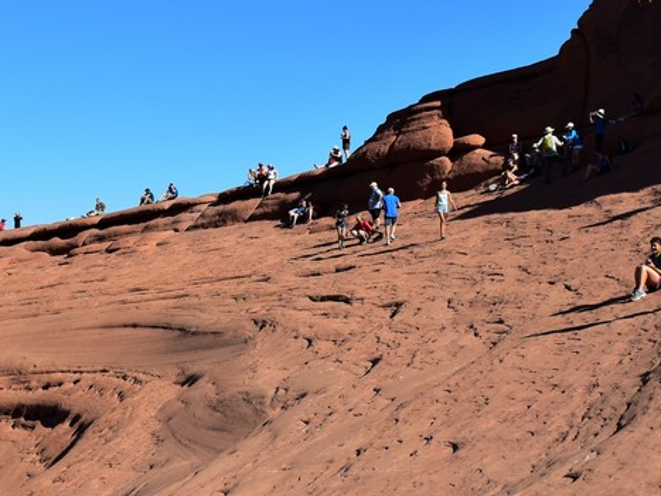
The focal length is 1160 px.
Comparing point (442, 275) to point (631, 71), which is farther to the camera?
point (631, 71)

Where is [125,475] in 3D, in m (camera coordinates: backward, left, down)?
(-14.51, 2.60, 2.87)

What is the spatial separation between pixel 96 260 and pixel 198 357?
1105 cm

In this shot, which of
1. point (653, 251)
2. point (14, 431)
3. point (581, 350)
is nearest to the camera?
point (581, 350)

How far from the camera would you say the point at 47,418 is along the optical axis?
60.6 ft

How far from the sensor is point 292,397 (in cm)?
1491

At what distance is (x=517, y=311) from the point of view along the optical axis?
15.6 meters

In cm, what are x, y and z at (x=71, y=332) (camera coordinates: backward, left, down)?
(-2059, 466, 151)

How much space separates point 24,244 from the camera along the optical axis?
32753 millimetres

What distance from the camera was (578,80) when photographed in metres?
30.9

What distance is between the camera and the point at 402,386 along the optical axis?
13651mm

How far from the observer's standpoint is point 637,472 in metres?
8.49

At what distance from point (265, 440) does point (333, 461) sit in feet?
6.29

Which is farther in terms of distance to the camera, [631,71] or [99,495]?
[631,71]

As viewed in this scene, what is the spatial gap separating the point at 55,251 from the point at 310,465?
21704 millimetres

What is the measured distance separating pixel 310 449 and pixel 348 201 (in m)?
18.3

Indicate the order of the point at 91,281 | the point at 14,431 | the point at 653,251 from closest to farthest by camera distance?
1. the point at 653,251
2. the point at 14,431
3. the point at 91,281

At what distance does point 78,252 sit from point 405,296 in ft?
49.9

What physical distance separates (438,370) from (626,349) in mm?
2562

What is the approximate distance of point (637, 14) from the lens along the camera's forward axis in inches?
1174

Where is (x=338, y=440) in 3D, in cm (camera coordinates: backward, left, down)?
(-1227, -8, 203)

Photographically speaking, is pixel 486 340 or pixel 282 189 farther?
pixel 282 189

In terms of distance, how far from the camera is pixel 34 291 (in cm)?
2504
